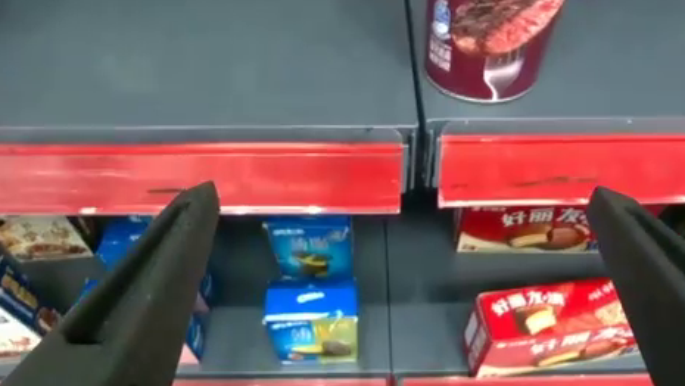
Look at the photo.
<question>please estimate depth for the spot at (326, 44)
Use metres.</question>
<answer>Maybe 0.302 m.</answer>
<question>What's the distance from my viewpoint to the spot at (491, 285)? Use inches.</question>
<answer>Depth: 24.2 in.</answer>
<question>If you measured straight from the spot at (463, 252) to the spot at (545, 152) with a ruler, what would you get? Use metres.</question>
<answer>It comes to 0.413 m.</answer>
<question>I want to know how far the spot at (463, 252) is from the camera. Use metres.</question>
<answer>Close to 0.648 m.</answer>
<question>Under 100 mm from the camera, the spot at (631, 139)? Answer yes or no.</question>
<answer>no</answer>
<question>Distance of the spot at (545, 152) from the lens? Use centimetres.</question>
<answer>Approximately 25.2 cm.</answer>
